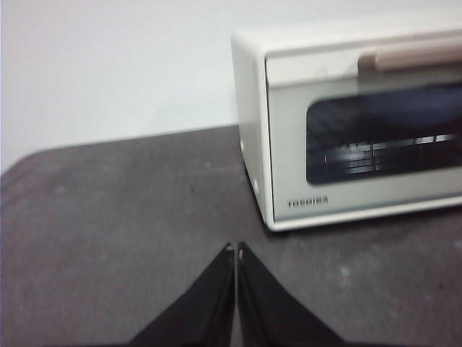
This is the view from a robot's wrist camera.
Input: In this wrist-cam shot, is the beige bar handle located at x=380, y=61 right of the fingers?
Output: Yes.
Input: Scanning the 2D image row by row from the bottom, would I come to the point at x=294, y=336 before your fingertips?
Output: Yes.
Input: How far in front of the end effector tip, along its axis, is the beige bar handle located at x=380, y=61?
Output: 14.5 cm.
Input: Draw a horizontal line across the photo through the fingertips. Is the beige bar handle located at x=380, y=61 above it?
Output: Yes.
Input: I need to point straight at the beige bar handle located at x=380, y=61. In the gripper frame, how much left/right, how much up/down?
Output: Right 10.3 cm / up 6.3 cm.
